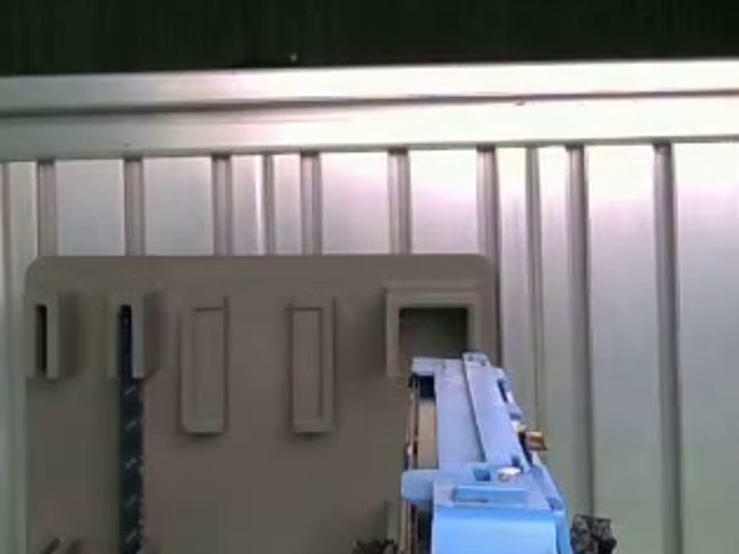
(1) Which one is more in the foreground, the point at (503, 3) or the point at (59, 430)?
Solution: The point at (59, 430).
(2) Is the point at (385, 144) less than 53 cm away from where the picture was taken? True or false?
Solution: True.
(3) Which of the point at (73, 254) and the point at (465, 512) is at the greater distance from the camera?
Solution: The point at (73, 254).
(4) depth from camera for the point at (315, 184)
A rough figure will do.
Solution: 42 cm.
(5) From the camera, how far is the point at (364, 231)? A rough figure will do.
Solution: 42 cm.
(6) Estimate how far the point at (73, 254) lies from the point at (503, 3) in the physical scene. A rough figure will do.
Solution: 91 cm.
